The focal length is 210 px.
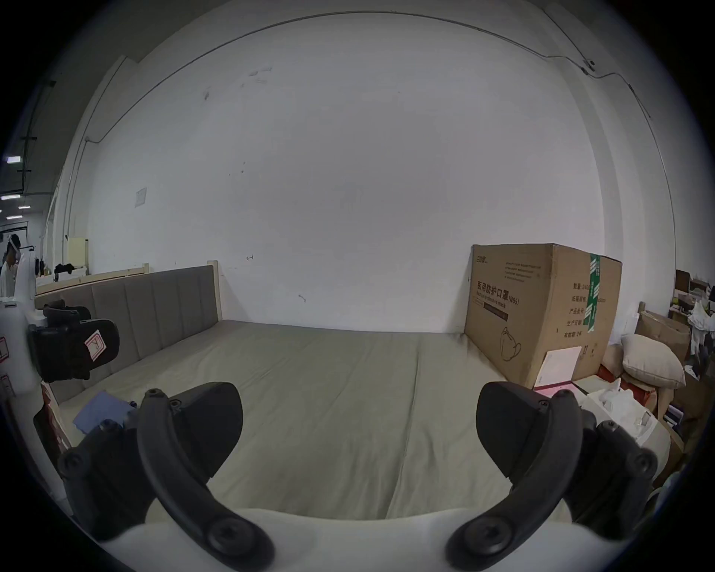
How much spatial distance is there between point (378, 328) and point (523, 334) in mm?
731

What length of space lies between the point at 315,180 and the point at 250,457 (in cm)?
118.5

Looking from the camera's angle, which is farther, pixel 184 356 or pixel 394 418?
pixel 184 356

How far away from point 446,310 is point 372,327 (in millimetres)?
417

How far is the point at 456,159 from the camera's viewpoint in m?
0.948

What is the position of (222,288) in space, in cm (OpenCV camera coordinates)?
(-86.2, 1.3, 118.2)

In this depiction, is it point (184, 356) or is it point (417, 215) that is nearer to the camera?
point (184, 356)

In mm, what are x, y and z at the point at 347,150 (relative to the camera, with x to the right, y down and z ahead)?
(-53, -736, 996)

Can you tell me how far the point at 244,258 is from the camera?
1.139 metres

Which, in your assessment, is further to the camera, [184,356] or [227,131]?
[227,131]

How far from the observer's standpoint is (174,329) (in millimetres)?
778

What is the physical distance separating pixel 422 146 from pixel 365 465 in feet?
4.373

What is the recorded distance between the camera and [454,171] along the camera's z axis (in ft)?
3.165

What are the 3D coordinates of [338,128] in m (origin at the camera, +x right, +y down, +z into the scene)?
(-0.107, -0.891, 0.975)

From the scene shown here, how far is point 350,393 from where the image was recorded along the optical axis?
588 mm

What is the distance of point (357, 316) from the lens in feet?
3.730

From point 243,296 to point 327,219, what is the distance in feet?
2.255

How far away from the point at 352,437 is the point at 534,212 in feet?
4.745

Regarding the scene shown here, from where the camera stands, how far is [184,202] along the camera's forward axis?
3.647 feet

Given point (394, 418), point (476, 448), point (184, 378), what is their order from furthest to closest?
1. point (184, 378)
2. point (394, 418)
3. point (476, 448)

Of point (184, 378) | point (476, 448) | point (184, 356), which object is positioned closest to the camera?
point (476, 448)

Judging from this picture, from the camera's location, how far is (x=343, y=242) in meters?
1.083

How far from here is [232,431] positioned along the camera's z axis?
6.6 cm
